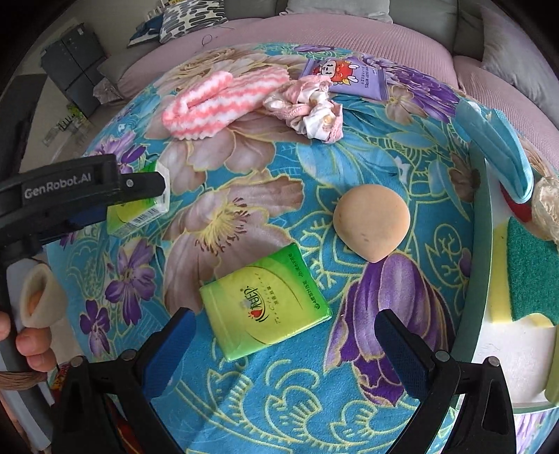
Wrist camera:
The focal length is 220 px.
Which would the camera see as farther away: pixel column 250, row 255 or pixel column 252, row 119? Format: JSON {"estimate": "pixel column 252, row 119"}
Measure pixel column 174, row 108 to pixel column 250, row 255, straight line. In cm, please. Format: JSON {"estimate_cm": 18.2}
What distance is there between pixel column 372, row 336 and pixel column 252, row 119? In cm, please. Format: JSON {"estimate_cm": 21.7}
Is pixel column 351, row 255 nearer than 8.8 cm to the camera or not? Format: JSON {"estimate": false}
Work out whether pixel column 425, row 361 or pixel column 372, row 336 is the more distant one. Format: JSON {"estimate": "pixel column 372, row 336"}
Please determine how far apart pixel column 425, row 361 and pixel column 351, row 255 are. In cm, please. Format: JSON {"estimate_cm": 8.5}
